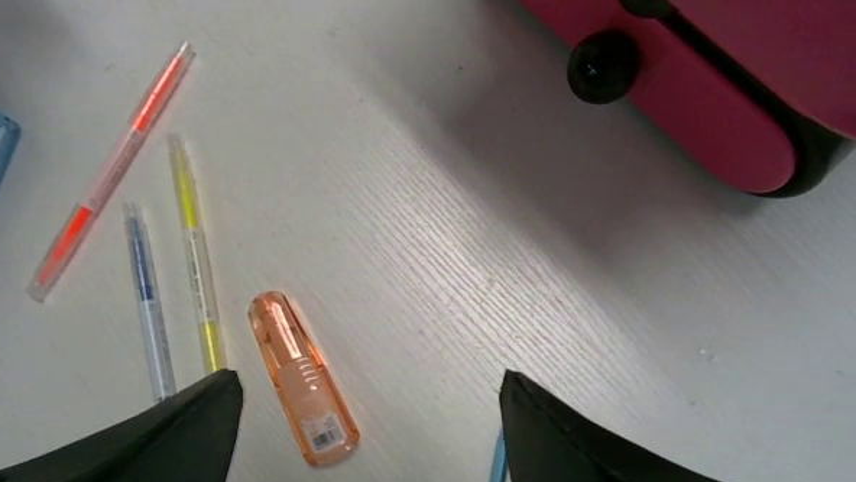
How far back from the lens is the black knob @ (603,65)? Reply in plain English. It's about 24.2 centimetres away.
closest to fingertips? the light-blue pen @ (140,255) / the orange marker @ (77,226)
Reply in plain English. It's the light-blue pen that's closer.
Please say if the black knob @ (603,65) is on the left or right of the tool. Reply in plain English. Right, I think.
